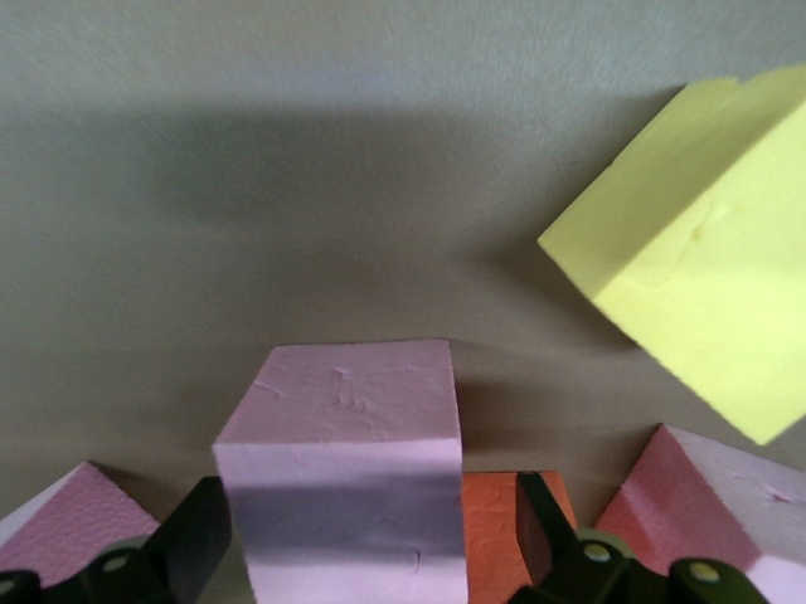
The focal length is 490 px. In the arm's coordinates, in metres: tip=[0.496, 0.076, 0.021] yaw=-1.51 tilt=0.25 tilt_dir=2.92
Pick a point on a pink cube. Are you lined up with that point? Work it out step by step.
Pink cube: pixel (340, 466)
Going straight down, the gripper lands at: (373, 481)
Gap right in the image ~ -0.003 m
Gap up in the image ~ 0.031 m
Image right, in the arm's axes = (cos(yaw), sin(yaw)) = (cos(-1.51), sin(-1.51)) = (0.061, -0.998)
Image up, in the arm's axes = (-sin(yaw), cos(yaw)) = (0.998, 0.061)
Move = gap right * image right + gap up * image up = -0.003 * (0.061, -0.998) + 0.031 * (0.998, 0.061) = (0.031, 0.005) m
Goal = tip + move = (0.496, 0.076) + (0.031, 0.005) = (0.527, 0.081) m
Distance to move = sqrt(0.031**2 + 0.005**2) = 0.031 m
Lined up (within 0.02 m)? 0.031 >= 0.02, so no
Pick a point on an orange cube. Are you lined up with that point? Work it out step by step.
Orange cube: pixel (490, 522)
Going straight down, the gripper lands at: (373, 481)
Gap right in the image ~ 0.041 m
Gap up in the image ~ -0.020 m
Image right, in the arm's axes = (cos(yaw), sin(yaw)) = (cos(-1.51), sin(-1.51)) = (0.061, -0.998)
Image up, in the arm's axes = (-sin(yaw), cos(yaw)) = (0.998, 0.061)
Move = gap right * image right + gap up * image up = 0.041 * (0.061, -0.998) + (-0.020) * (0.998, 0.061) = (-0.017, -0.042) m
Goal = tip + move = (0.496, 0.076) + (-0.017, -0.042) = (0.479, 0.034) m
Distance to move = sqrt((-0.017)**2 + (-0.042)**2) = 0.045 m
Lined up (within 0.02 m)? 0.045 >= 0.02, so no
